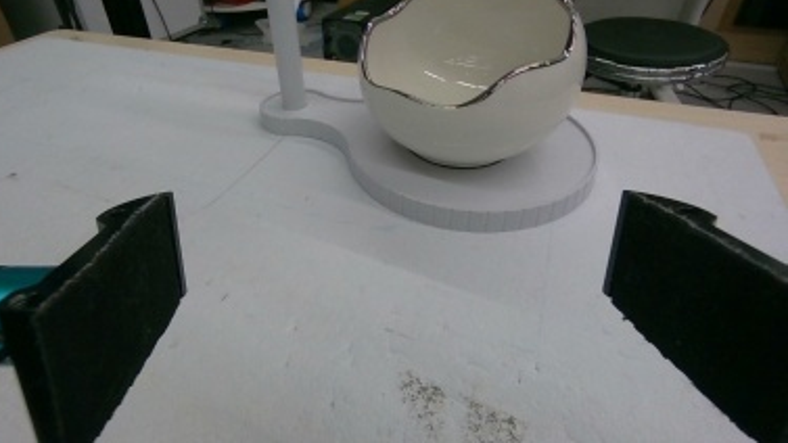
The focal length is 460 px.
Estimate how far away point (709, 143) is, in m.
0.323
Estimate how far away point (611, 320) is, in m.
0.209
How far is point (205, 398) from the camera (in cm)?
18.9
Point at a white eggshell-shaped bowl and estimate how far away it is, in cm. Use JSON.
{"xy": [471, 61], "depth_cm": 31.2}
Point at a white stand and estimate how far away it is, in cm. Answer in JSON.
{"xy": [485, 187], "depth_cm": 27.3}
